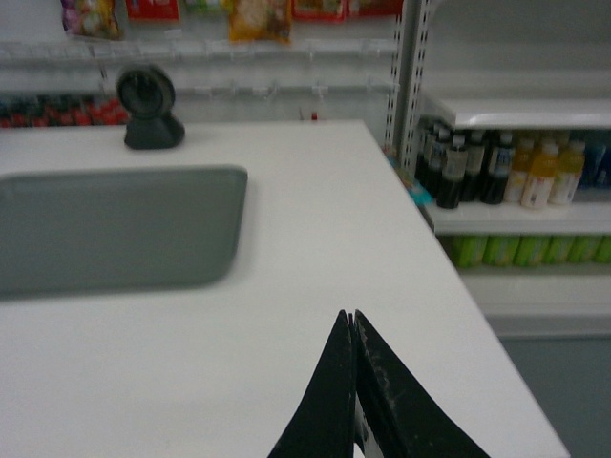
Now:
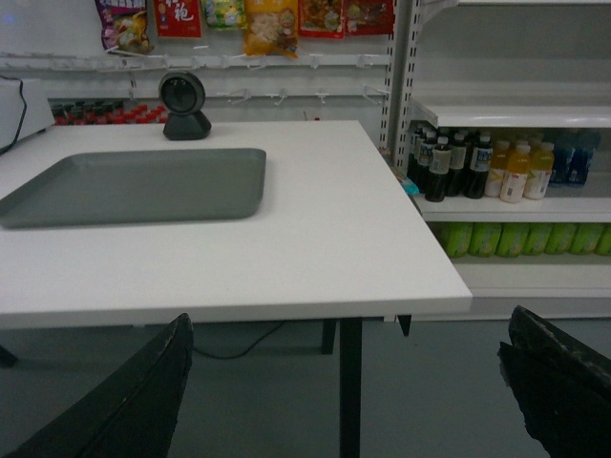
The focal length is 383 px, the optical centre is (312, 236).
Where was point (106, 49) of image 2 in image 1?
[68, 33]
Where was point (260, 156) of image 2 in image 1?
[239, 178]
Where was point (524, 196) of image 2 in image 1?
[549, 201]
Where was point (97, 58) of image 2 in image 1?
[59, 44]
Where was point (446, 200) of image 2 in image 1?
[460, 207]
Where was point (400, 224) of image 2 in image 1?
[431, 295]
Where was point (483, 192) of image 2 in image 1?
[502, 197]
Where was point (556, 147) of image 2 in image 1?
[586, 146]
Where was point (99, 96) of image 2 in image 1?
[65, 89]
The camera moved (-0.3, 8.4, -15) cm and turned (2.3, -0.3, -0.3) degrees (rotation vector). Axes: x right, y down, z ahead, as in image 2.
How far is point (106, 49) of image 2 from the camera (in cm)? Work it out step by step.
Same point in image 1: (68, 33)
Lens distortion: small
With the camera's turn undone = (68, 33) rotated by (-2.3, 0.3, 0.3) degrees = (77, 52)
Parallax in x = 77 - 106 = -29 px
Pixels from centre = 77 - 312 = -235 px
Depth = (focal length * move right - pixels from centre * move ahead) / parallax = (383 * (-0.3) - (-235) * (-15)) / (-29) = (-114.9 - 3525) / (-29) = -3639.9 / (-29) = 125.5 cm
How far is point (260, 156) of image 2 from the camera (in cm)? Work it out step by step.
Same point in image 1: (239, 178)
Lens distortion: small
With the camera's turn undone = (239, 178) rotated by (-2.3, 0.3, 0.3) degrees = (242, 193)
Parallax in y = 193 - 156 = 37 px
Pixels from centre = 193 - 236 = -43 px
Depth = (focal length * move down - pixels from centre * move ahead) / parallax = (383 * 8.4 - (-43) * (-15)) / 37 = (3217.2 - 645) / 37 = 2572.2 / 37 = 69.5 cm
